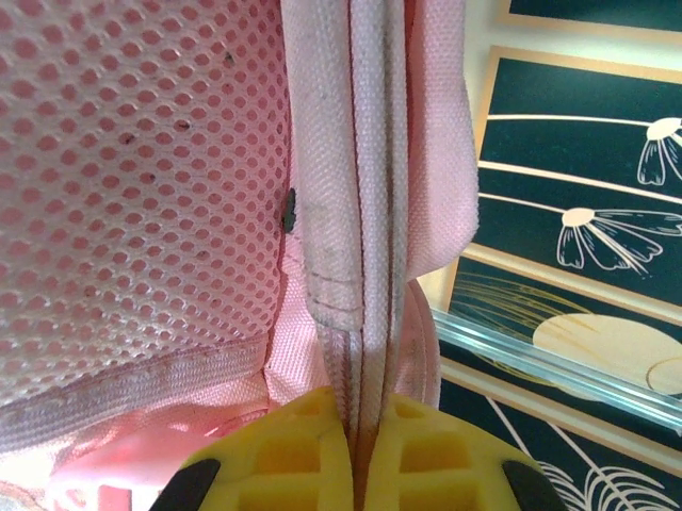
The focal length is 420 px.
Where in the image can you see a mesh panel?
[139,181]

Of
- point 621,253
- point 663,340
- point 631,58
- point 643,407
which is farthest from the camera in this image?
point 643,407

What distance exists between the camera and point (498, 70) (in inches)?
17.07

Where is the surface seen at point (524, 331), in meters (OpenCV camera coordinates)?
(0.351, 0.139, 0.793)

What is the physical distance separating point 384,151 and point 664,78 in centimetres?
43.5

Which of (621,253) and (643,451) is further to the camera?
(643,451)

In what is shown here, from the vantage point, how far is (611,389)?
2.530 feet

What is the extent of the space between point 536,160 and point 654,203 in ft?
0.446

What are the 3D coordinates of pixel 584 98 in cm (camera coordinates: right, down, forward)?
(24.5, -15.9, 41.6)

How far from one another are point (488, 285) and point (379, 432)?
70.9cm

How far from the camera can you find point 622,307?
2.044 ft

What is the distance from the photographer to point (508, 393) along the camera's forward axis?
816 mm

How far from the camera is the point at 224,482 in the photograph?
6.6 centimetres

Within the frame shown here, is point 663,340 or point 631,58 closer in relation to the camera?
point 631,58

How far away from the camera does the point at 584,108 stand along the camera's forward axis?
1.390 ft

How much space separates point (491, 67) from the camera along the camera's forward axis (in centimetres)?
43.3

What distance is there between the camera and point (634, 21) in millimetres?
350

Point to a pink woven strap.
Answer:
(356, 212)
